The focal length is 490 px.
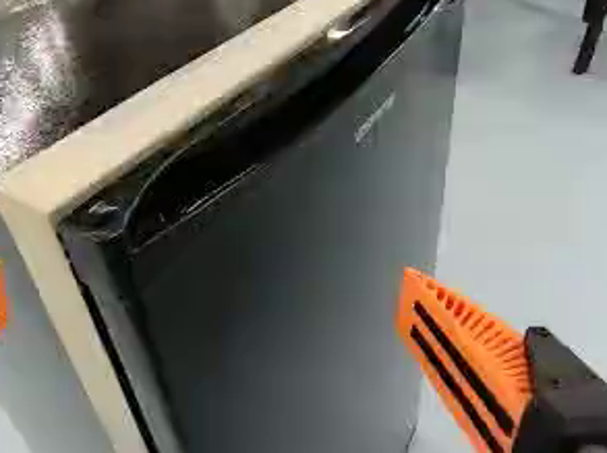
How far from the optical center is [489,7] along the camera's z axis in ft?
9.12

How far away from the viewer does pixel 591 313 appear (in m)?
1.16

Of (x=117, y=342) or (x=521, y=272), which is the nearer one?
(x=117, y=342)

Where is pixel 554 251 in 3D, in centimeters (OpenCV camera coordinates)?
(57.7, 4.9, 130.8)

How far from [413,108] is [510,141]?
4.573ft

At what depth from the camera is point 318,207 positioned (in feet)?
1.06

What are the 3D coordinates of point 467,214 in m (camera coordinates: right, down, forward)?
(0.422, -0.040, 1.420)

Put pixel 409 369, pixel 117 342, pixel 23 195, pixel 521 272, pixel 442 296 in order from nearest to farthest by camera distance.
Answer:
pixel 442 296, pixel 23 195, pixel 117 342, pixel 409 369, pixel 521 272

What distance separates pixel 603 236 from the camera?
1346 mm

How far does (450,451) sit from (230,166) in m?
0.83

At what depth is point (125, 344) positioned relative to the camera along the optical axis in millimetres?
225

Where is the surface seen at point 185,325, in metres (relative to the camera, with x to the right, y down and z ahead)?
(-0.057, 0.047, 0.237)

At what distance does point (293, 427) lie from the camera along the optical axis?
404 mm

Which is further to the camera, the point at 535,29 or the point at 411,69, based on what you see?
the point at 535,29

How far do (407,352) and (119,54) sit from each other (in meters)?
0.53

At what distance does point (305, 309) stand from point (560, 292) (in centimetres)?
101.0

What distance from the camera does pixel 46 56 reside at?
334 millimetres

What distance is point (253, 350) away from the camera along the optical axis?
30.7 cm

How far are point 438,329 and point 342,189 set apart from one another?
0.19 metres

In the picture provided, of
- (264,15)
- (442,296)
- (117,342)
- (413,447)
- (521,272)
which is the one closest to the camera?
(442,296)

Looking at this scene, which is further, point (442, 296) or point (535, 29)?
point (535, 29)

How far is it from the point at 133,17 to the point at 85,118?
191 mm

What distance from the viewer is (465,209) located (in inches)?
56.49
